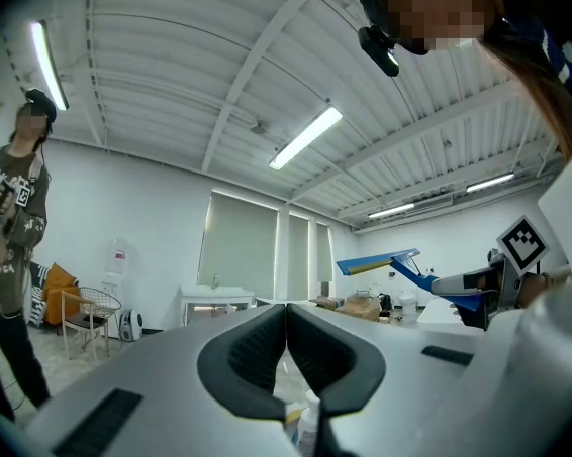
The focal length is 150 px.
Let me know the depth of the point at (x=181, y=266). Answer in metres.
roughly 2.33 meters

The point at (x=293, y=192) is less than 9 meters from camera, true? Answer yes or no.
yes

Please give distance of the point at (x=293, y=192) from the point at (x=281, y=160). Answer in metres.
roughly 1.60 meters

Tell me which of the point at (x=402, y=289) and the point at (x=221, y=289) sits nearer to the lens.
the point at (x=221, y=289)

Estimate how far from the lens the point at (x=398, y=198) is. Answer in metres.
roughly 3.32 meters

